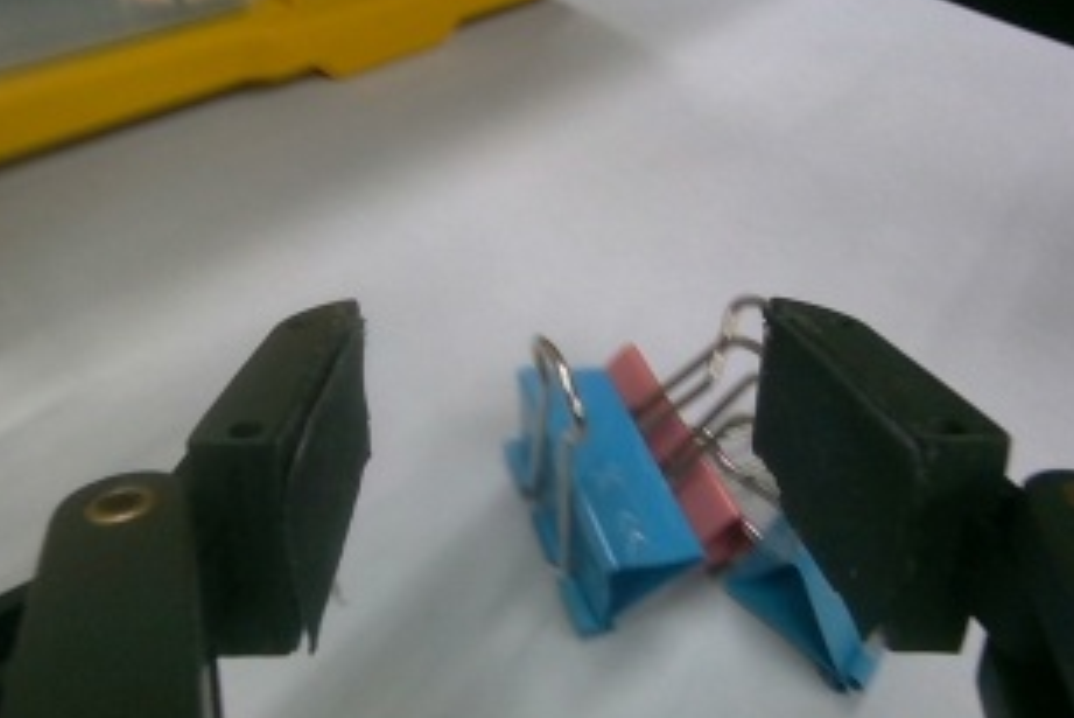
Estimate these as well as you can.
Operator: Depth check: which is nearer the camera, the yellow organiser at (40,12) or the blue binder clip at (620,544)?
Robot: blue binder clip
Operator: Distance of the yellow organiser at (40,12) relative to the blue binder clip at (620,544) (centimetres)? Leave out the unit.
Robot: 19.2
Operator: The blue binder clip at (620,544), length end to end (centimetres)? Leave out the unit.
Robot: 4.6
